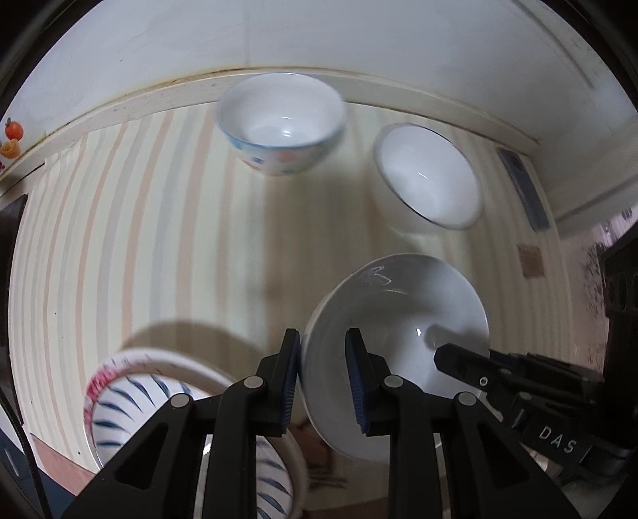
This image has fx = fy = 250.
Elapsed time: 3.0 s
how far the striped table at (x=160, y=239) from the spot at pixel (x=331, y=455)
(in centimeters) No need to be exact.

about 26 centimetres

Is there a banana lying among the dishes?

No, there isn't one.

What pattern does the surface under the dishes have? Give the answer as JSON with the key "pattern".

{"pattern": "stripes"}

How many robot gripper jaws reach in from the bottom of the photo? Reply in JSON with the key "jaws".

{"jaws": 2}

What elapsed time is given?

The elapsed time given is 3.0 s.

